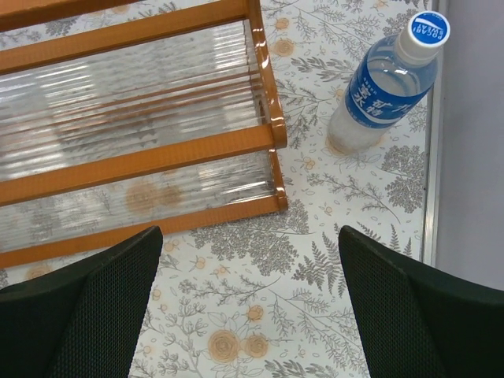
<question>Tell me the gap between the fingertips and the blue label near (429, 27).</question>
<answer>Roughly 7.6in.</answer>
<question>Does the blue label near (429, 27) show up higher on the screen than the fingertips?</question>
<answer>Yes.</answer>
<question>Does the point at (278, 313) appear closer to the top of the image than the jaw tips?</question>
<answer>No.</answer>
